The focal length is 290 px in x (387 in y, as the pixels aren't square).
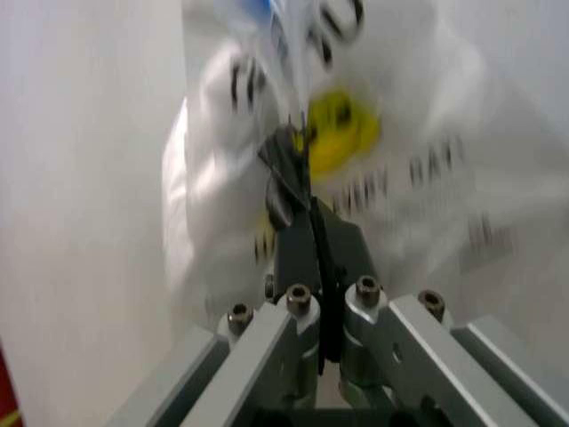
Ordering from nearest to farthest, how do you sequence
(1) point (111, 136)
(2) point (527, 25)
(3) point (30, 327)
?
1. (2) point (527, 25)
2. (1) point (111, 136)
3. (3) point (30, 327)

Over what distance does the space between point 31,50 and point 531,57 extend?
65.7 centimetres

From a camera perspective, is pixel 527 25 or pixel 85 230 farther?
pixel 85 230

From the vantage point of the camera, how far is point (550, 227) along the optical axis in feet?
0.780

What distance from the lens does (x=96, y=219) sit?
0.448 m

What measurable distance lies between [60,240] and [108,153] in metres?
0.175

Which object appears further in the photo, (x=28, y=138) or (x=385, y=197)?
(x=28, y=138)

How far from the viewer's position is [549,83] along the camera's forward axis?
0.234m

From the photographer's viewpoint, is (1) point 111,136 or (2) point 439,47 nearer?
(2) point 439,47

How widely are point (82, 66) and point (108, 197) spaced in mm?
148

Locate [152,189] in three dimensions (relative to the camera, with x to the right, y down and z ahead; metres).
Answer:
(-0.178, -0.027, 0.396)

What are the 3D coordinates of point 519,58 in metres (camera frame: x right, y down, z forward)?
(0.200, -0.100, 0.240)

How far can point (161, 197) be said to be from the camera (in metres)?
0.389

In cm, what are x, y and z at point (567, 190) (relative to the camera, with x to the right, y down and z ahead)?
(23.5, -1.6, 23.4)

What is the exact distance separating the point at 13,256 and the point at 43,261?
0.097 metres

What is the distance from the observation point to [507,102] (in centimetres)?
24.0

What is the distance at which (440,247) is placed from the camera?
10.00 inches

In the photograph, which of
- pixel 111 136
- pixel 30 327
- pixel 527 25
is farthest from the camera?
pixel 30 327

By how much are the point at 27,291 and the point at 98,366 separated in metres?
0.208

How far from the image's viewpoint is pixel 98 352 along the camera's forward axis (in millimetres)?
484

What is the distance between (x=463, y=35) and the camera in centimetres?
25.4

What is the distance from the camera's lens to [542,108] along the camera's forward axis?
9.34 inches

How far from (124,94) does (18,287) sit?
41.7 centimetres
